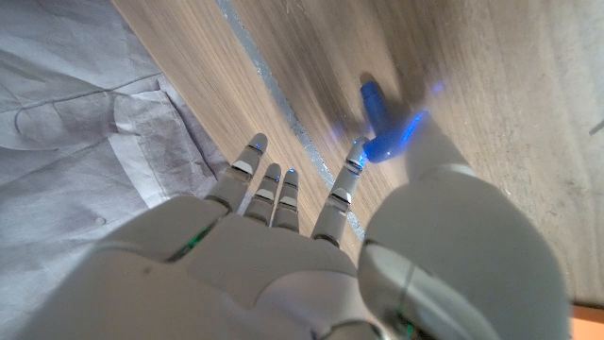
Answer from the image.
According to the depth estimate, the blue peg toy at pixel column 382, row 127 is 14 cm from the camera.
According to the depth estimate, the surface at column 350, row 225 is 28 cm from the camera.
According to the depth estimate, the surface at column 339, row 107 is 18 cm from the camera.
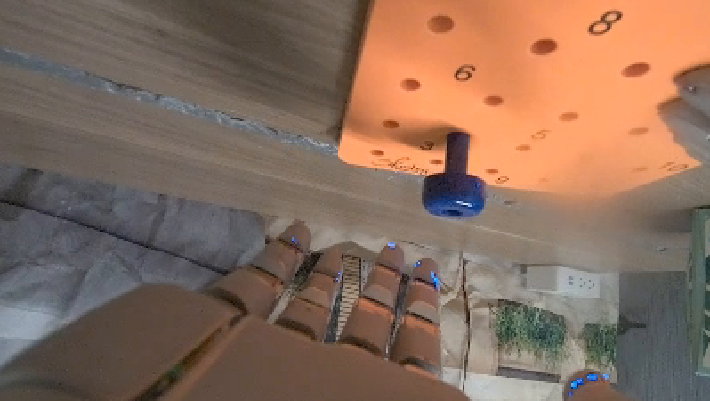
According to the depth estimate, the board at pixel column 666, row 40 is 14 cm from the camera.
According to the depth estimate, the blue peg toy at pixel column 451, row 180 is 20 cm from the camera.
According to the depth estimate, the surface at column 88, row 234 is 45 cm from the camera.
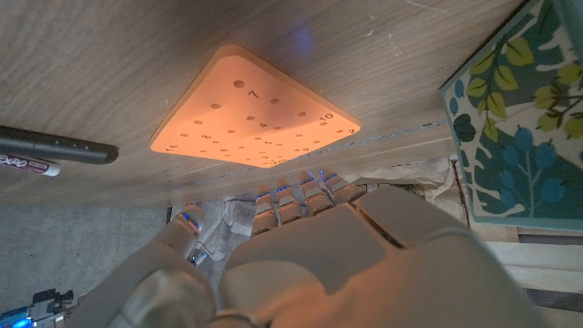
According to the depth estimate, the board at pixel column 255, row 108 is 23 cm from the camera.
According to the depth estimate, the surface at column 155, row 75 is 18 cm from the camera.
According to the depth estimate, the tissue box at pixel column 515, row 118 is 14 cm from the camera.
